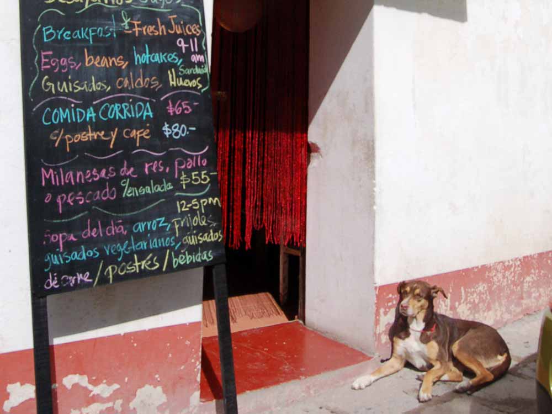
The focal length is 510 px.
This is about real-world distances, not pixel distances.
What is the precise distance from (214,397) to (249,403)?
25cm

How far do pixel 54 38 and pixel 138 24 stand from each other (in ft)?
1.56

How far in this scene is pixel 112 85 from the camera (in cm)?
287

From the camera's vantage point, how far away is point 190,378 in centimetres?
335

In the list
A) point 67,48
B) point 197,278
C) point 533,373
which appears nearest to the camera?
point 67,48

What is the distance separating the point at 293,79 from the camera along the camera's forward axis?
4711 mm

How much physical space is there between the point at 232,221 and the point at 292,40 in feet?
5.78

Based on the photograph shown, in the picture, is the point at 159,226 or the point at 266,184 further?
the point at 266,184

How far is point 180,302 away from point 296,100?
2299mm

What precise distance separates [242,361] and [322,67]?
2655 mm

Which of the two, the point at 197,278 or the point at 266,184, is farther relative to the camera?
the point at 266,184

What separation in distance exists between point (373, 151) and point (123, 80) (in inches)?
84.2

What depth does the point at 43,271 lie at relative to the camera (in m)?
2.65

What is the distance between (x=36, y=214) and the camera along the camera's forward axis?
2.64m

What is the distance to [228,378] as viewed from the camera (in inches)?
124

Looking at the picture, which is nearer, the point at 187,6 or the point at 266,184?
the point at 187,6

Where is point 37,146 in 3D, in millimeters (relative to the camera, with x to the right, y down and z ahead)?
(-1233, -313, 2652)

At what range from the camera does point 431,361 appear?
13.0 ft

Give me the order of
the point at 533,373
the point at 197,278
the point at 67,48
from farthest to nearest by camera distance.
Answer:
the point at 533,373 → the point at 197,278 → the point at 67,48

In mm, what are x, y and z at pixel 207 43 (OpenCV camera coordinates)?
(-436, -1046, 3275)

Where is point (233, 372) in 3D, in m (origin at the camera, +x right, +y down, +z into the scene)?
(-0.26, 1.02, 3.16)

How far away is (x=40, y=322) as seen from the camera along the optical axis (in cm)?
265

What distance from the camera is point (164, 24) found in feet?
9.93
